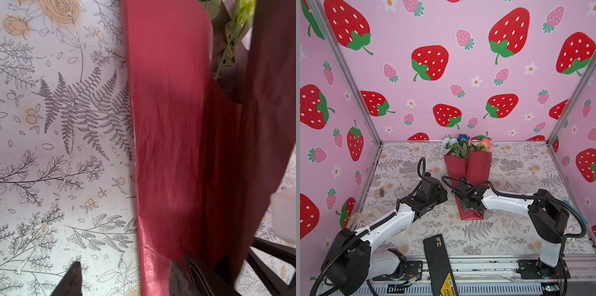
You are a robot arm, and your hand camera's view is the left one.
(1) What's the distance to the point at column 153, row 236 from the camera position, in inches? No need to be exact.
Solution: 8 in.
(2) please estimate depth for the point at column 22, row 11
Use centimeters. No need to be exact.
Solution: 18 cm.
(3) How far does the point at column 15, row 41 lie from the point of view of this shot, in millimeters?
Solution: 172 mm.
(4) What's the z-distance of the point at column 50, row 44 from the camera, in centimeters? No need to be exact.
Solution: 19 cm.
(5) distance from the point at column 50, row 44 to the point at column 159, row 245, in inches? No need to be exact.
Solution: 9 in.
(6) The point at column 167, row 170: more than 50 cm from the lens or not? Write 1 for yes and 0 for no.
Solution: 0
